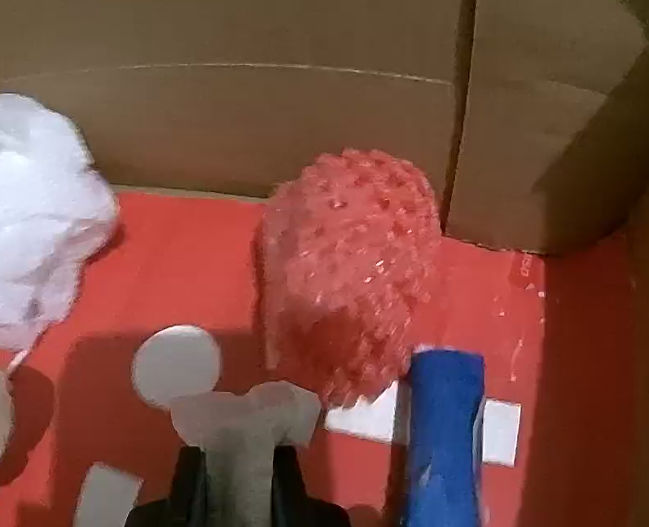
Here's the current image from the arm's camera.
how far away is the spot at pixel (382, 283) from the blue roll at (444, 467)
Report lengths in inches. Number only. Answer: 2.2
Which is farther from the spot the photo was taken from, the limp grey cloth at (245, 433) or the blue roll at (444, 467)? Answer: blue roll
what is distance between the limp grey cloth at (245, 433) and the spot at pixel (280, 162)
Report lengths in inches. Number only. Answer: 4.0
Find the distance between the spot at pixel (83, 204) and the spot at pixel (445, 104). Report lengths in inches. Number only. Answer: 5.1
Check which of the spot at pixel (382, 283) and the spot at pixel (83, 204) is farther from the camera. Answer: spot at pixel (83, 204)
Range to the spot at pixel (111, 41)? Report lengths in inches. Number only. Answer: 5.6
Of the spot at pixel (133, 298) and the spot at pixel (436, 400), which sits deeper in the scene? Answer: spot at pixel (133, 298)
